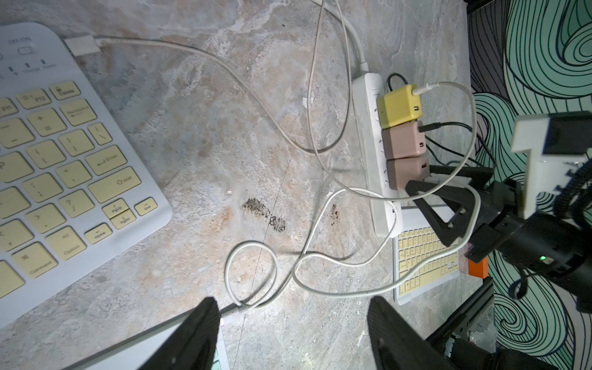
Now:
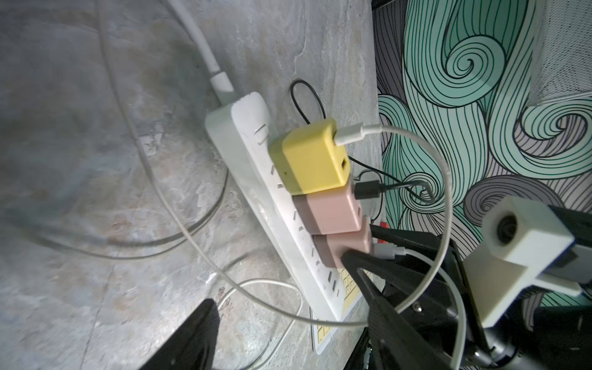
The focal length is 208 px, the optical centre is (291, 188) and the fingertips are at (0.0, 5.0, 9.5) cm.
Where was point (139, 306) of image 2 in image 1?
[296, 191]
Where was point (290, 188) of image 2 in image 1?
[382, 122]
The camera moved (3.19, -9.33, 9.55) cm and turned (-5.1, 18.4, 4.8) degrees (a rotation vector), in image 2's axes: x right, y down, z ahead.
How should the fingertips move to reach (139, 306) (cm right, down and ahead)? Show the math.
In image 1: (296, 191)
Lens distortion: small
Corrected for the turn = (296, 191) rotated by (5.1, -18.4, -4.8) degrees = (227, 174)
Shift in y = 174 − 306 = -132 px
Pixels from centre = 174 − 188 = -14 px
Depth = (focal length × move down − pixels from centre × move ahead) / shift = (208 × (-9.33) − (-14) × 9.55) / (-132) = (-1940.64 − (-133.7)) / (-132) = -1806.94 / (-132) = 13.7 cm
Right of the camera ≈ -10.1 cm
Down from the camera ≈ 7.3 cm
Offset = (right, down, depth) − fingertips = (-10.1, 7.3, 13.7) − (0.0, 5.0, 9.5) = (-10.1, 2.3, 4.2) cm
Between the fingers? no
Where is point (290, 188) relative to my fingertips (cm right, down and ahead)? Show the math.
In image 1: (382, 122)
Lens distortion: small, but non-square pixels can throw off triangulation
Estimated depth ≈ 15.7 cm
Right of the camera = (x − centre x) × depth / focal length = (290 − 291) × 15.7 / 208 = -0.1 cm
Down from the camera = (y − centre y) × depth / focal length = (188 − 188) × 15.7 / 208 = 0.0 cm
Offset = (right, down, depth) − fingertips = (-0.1, 0.0, 15.7) − (0.0, 5.0, 9.5) = (-0.1, -5.0, 6.2) cm
Between the fingers? no
